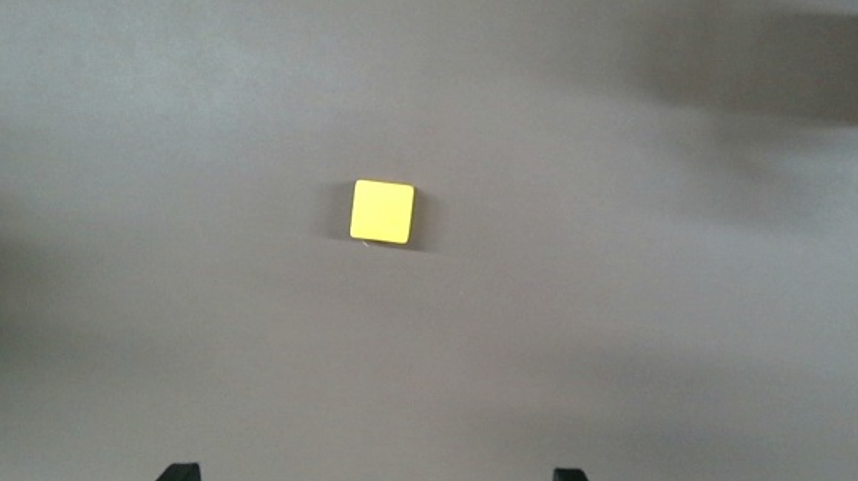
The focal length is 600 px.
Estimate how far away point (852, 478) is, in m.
0.591
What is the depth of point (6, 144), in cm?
55.5
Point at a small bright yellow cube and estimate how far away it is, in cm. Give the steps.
Position in the image: (381, 202)
Edge pixels: (352, 208), (410, 215)
Apparent span = √((410 − 352)² + (215 − 208)²) = 58 px
Real span ≈ 5.0 cm
Distance from the camera = focal length × real span / apparent span = 600 × 5.0 / 58 = 51.7 cm
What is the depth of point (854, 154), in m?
0.548
